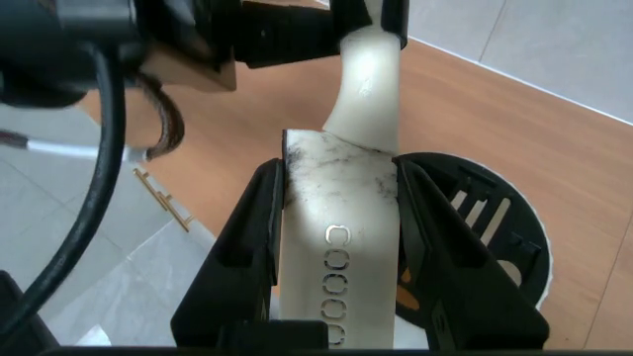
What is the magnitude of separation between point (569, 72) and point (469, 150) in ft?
0.758

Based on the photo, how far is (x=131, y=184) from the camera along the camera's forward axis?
112.1cm

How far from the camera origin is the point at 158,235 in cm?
140.6

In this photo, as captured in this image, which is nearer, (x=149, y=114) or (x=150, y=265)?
(x=149, y=114)

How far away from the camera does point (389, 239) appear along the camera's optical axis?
125 millimetres

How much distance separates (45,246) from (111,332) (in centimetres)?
41.7

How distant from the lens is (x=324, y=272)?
4.93 inches

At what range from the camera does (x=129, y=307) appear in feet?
4.044

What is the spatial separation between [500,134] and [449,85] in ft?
0.537

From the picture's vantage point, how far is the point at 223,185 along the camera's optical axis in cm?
52.4

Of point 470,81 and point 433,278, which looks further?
point 470,81

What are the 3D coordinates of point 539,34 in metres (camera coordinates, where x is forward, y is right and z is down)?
(0.563, 0.392, -0.252)

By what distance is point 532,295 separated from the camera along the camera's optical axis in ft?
0.691

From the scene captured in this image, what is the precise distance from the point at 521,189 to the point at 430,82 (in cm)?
29.9

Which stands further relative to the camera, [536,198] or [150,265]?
[150,265]

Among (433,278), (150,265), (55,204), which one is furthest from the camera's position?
(150,265)

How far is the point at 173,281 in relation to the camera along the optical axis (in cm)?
128.1

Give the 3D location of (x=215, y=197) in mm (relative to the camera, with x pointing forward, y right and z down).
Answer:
(508, -159, 31)

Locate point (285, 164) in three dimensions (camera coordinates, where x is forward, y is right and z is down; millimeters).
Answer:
(130, -12, -5)

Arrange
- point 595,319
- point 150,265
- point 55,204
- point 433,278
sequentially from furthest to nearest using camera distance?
point 150,265 > point 55,204 > point 595,319 > point 433,278

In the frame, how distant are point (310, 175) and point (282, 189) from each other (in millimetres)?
12

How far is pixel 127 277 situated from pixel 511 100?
4.737 ft

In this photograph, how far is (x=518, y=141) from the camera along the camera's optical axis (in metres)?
0.565
